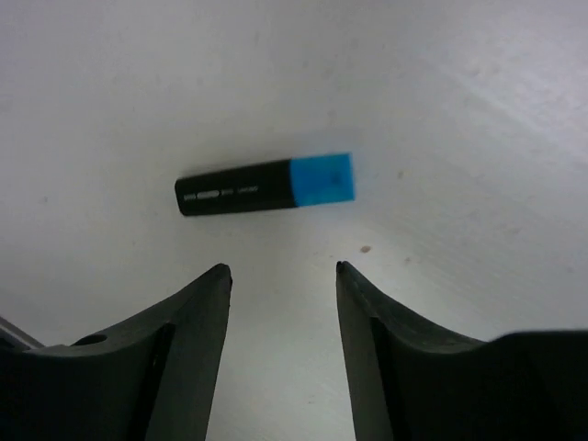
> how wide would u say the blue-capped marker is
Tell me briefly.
The true width of the blue-capped marker is 2.5 centimeters.
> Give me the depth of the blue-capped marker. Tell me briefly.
From the viewpoint of this photo, the blue-capped marker is 19.2 centimeters away.
